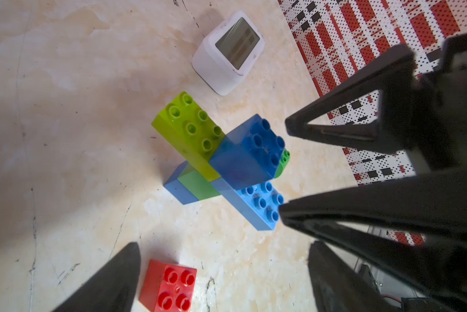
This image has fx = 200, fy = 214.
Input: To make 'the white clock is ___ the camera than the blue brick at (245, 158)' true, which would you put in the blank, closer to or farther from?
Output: farther from
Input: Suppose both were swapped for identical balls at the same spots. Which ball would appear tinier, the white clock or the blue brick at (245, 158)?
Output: the white clock
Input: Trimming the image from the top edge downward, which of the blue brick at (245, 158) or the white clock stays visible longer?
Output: the blue brick
